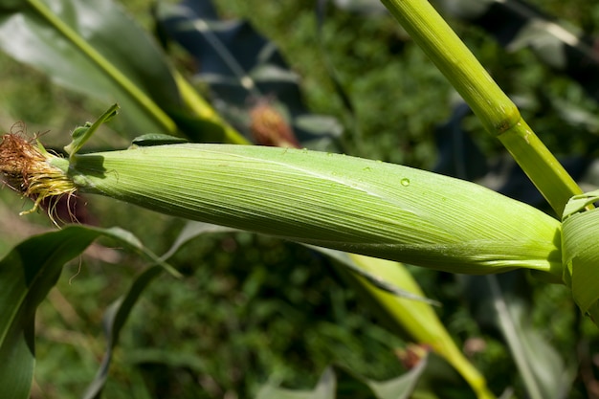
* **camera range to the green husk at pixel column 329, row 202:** 51 centimeters.
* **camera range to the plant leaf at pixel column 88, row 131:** 51 centimeters.
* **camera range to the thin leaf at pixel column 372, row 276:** 69 centimeters.
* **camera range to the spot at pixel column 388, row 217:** 51 centimeters.
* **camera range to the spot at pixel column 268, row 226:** 51 centimeters.
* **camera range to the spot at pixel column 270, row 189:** 51 centimeters.
